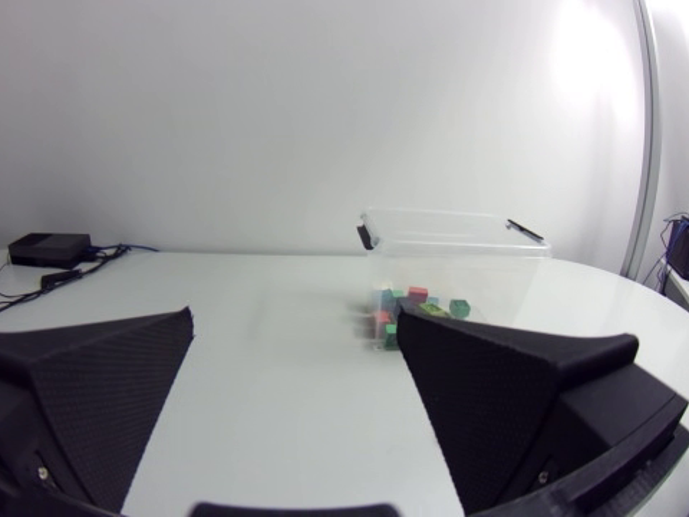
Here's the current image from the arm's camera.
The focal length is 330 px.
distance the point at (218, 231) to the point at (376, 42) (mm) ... 611
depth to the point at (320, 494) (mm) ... 247
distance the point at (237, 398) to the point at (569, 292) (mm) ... 791
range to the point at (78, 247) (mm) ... 605
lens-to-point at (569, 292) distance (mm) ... 695
